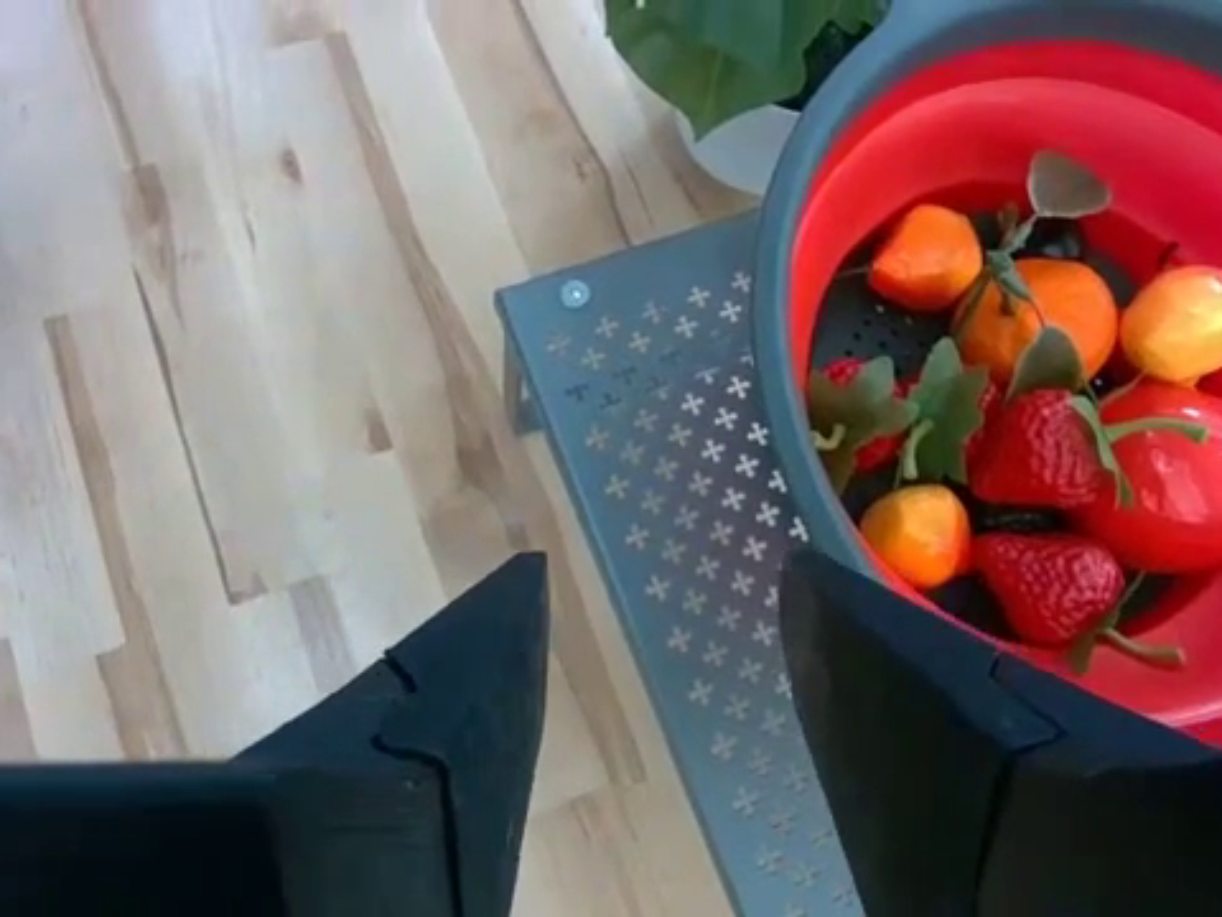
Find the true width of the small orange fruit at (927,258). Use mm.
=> 28
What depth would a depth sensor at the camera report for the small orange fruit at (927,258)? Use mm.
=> 243
